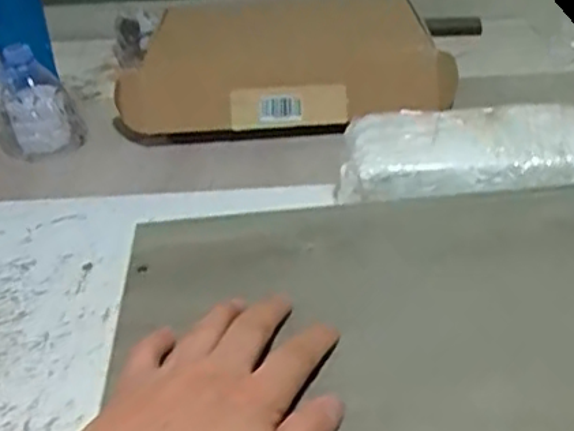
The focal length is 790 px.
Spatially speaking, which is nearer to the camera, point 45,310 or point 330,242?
point 330,242

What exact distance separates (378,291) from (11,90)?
65.5 cm

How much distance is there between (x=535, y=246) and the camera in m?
0.450

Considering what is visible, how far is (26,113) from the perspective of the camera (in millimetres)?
943

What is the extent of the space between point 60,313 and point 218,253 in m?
0.279

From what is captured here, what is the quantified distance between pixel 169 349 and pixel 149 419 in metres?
0.070

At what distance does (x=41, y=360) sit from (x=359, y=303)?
33.5cm

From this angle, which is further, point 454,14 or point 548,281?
point 454,14

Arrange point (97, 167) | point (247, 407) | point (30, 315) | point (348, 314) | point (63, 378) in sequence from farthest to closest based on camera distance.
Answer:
point (97, 167), point (30, 315), point (63, 378), point (348, 314), point (247, 407)

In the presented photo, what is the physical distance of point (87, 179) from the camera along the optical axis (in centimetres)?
95.0

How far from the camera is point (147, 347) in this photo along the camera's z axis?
37.5 cm

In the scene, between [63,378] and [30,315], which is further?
[30,315]

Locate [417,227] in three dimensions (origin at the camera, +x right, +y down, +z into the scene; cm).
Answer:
(7.7, 0.7, 46.2)

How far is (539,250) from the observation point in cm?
44.6

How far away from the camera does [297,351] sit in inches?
14.46

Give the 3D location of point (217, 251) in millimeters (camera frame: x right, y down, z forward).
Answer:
(-42, 22, 472)

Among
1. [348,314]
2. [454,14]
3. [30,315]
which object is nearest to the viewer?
[348,314]

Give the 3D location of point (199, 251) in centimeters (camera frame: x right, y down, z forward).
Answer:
(-5.2, 2.2, 47.4)

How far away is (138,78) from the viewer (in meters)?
1.007

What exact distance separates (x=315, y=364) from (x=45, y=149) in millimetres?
699

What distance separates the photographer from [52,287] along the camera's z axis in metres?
0.745

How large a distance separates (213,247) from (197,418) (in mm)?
177

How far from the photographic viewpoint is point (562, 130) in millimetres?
701
